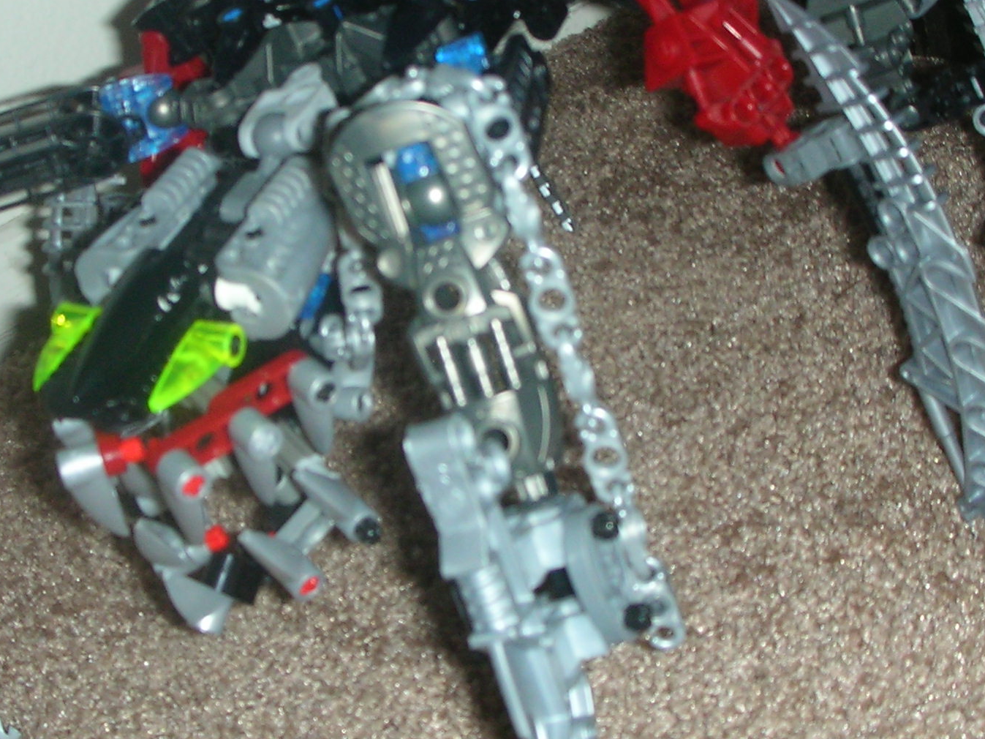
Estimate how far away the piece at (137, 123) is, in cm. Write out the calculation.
Endpoints: (124, 76), (151, 157)
Real size ≈ 2.3 cm
Size in the image = √((151 − 124)² + (157 − 76)²) = 85 px
Focal length ≈ 2080 px
Distance from the camera = focal length × real size ÷ size in the image = 2080 × 2.3 ÷ 85 = 56.3 cm
